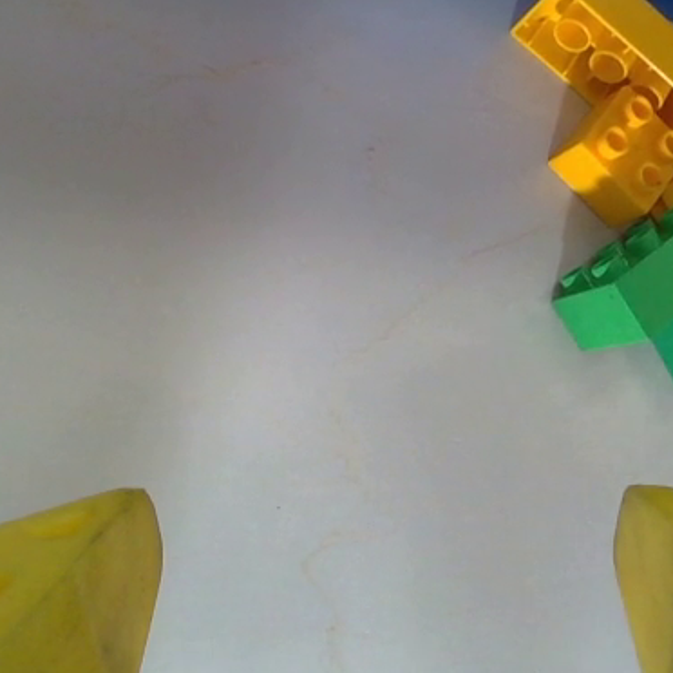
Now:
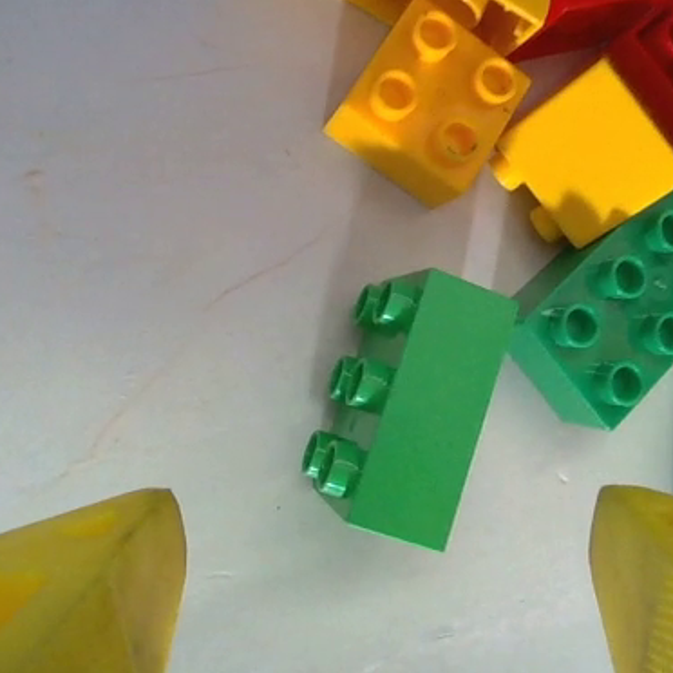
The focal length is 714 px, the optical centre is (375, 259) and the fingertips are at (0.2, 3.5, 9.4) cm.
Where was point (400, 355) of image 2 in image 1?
[606, 297]
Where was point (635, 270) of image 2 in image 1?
out of view
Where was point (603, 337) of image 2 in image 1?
out of view
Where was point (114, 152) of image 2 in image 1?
[419, 147]
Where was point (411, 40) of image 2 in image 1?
[624, 111]
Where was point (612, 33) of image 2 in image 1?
out of view
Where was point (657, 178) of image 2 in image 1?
out of view
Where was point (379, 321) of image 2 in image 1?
[593, 276]
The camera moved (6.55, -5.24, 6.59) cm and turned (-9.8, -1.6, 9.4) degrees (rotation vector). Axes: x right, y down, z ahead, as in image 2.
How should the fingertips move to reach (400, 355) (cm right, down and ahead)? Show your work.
Same point in image 1: (606, 297)
Lens distortion: small
With the camera's turn undone = (606, 297) rotated by (9.8, 1.6, -9.4) degrees = (624, 134)
Disparity in x = 624 - 400 = 224 px
Pixels from centre = 624 - 375 = 249 px
Depth = (focal length * move right - pixels from centre * move ahead) / disparity = (714 * 6.55 - 249 * 6.59) / 224 = (4676.7 - 1640.91) / 224 = 3035.79 / 224 = 13.6 cm
Right of the camera = (x - centre x) * depth / focal length = (400 - 375) * 13.6 / 714 = 0.5 cm
Down from the camera = (y - centre y) * depth / focal length = (355 - 259) * 13.6 / 714 = 1.8 cm
Offset = (right, down, depth) - fingertips = (0.5, 1.8, 13.6) - (0.2, 3.5, 9.4) = (0.3, -1.7, 4.2) cm
If I closed now, would that point be between the fingertips? no
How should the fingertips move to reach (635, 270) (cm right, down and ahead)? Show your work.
Same point in image 1: out of view, so can't triangulate
Estimated depth ~ 15.2 cm
Right of the camera = (x - centre x) * depth / focal length = (635 - 375) * 15.2 / 714 = 5.5 cm
Down from the camera = (y - centre y) * depth / focal length = (270 - 259) * 15.2 / 714 = 0.2 cm
Offset = (right, down, depth) - fingertips = (5.5, 0.2, 15.2) - (0.2, 3.5, 9.4) = (5.3, -3.3, 5.8) cm
If I closed now, would that point be between the fingertips? no
